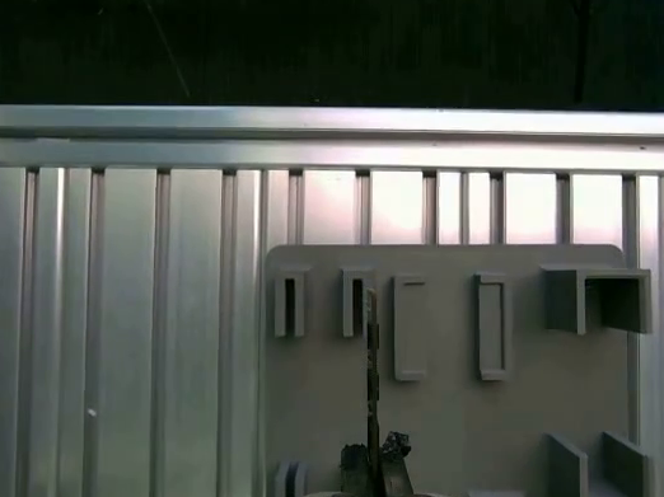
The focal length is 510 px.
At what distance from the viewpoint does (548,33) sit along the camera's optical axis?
42.83 inches

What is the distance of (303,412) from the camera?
0.285 metres

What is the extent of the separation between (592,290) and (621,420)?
7.6cm

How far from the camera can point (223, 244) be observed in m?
0.296

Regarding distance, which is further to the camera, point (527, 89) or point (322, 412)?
point (527, 89)

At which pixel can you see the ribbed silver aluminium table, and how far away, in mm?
(97,361), 294 mm

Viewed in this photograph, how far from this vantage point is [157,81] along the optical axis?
1090mm

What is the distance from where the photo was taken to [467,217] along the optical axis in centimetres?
29.5

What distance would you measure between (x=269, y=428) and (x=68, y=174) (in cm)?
19.1

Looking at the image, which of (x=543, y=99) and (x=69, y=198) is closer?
(x=69, y=198)

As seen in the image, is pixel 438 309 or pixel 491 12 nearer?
pixel 438 309

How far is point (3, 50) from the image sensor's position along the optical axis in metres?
1.098

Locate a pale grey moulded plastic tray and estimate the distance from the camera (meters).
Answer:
[453, 426], 0.284 meters

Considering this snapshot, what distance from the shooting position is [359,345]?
286 mm

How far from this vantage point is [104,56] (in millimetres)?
1094

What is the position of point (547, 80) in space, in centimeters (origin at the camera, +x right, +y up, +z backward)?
(46.6, 36.3, -108.2)

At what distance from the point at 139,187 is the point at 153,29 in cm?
95.1

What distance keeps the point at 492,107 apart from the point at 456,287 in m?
0.901

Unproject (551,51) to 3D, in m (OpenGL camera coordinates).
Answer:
(0.476, 0.428, -1.085)
